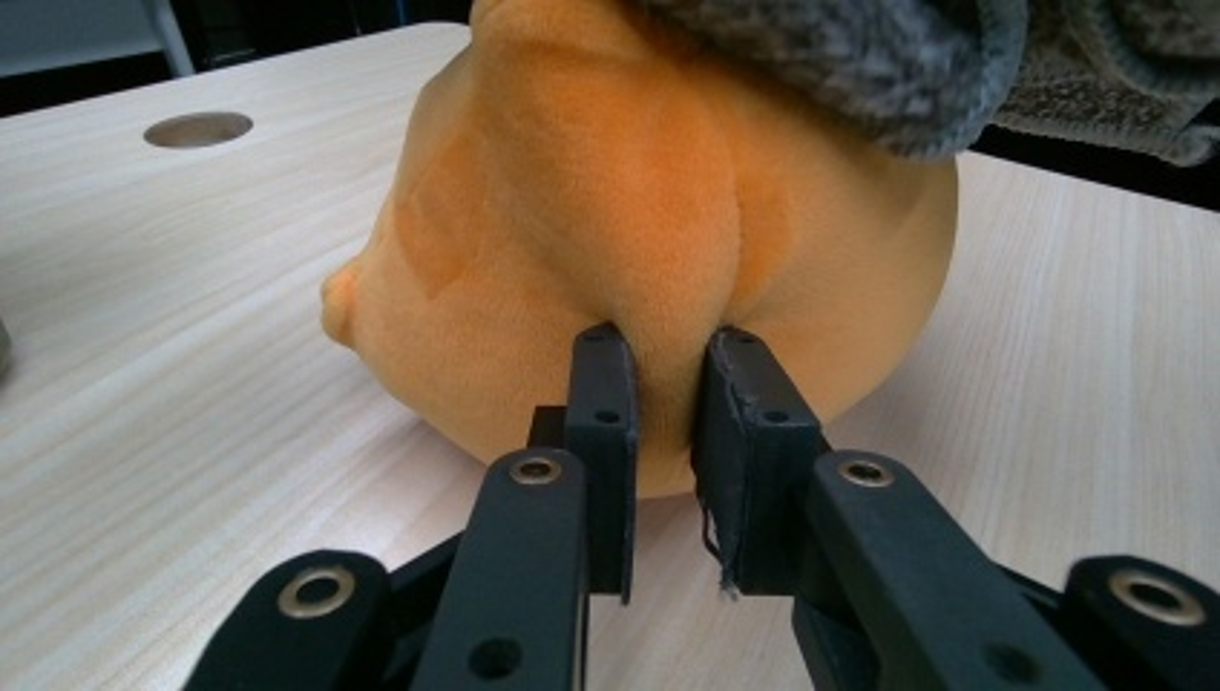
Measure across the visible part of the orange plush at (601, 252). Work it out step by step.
True span ≈ 10.3 cm
Edge pixels: (404, 153), (869, 388)
Apparent span = √((869 − 404)² + (388 − 153)²) = 521 px
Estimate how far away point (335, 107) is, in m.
0.351
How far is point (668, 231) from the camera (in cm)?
9.4
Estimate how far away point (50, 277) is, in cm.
21.5
